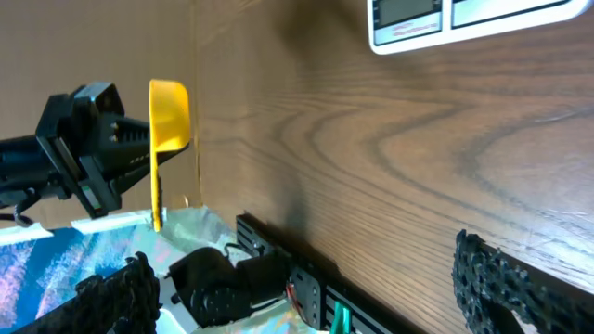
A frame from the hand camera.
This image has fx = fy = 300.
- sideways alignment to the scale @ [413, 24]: 0.092 m right
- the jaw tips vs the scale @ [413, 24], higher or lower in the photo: lower
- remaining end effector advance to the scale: 0.188 m
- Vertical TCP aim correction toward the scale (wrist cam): up
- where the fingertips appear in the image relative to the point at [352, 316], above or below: above
